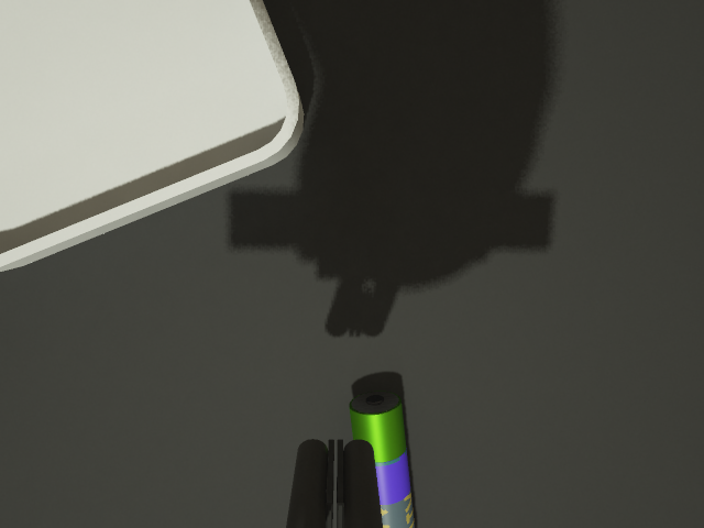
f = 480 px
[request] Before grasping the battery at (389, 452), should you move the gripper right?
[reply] yes
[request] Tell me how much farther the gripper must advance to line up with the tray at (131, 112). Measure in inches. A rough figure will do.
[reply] 2 inches
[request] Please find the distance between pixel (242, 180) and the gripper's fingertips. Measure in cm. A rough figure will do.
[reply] 11 centimetres
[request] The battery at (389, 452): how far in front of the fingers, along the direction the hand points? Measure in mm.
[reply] 35 millimetres
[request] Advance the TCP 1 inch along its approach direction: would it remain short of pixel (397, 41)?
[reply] yes
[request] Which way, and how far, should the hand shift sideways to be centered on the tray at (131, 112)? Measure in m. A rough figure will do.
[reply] left: 0.08 metres
